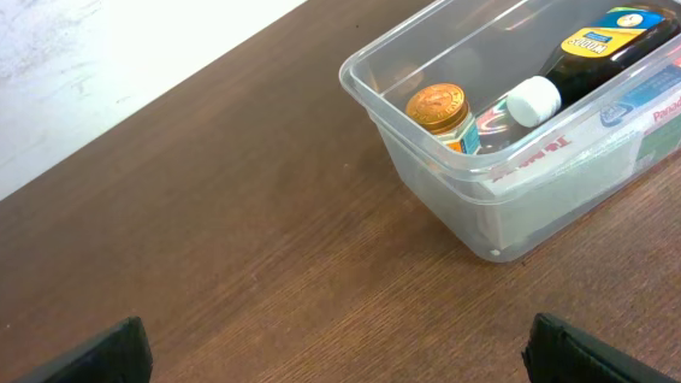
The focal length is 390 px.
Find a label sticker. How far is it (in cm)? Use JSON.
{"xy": [614, 30], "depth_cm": 26.0}
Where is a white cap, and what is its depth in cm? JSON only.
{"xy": [534, 101], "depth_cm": 25.9}
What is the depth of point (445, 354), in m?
0.207
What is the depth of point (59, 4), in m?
0.462
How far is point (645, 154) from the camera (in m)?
0.212
